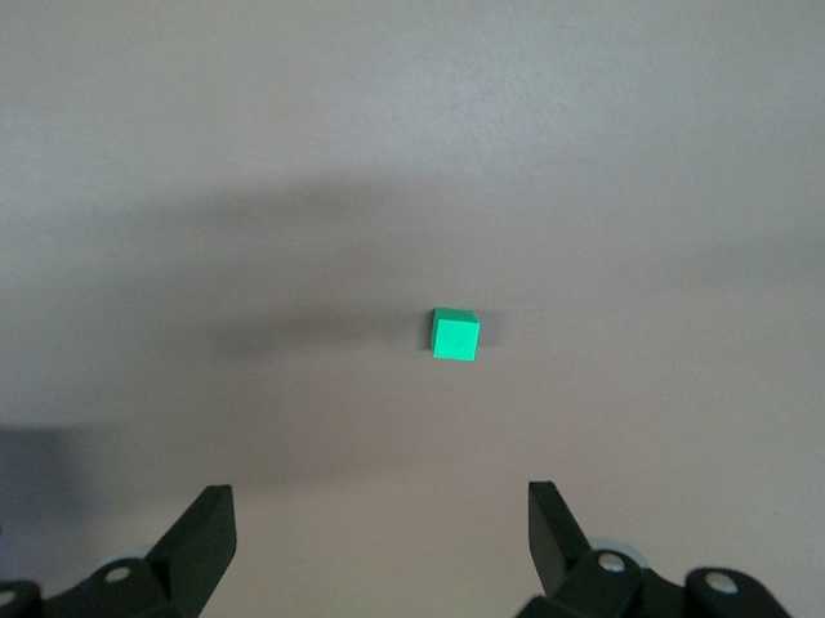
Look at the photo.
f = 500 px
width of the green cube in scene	4 cm.
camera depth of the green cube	42 cm.
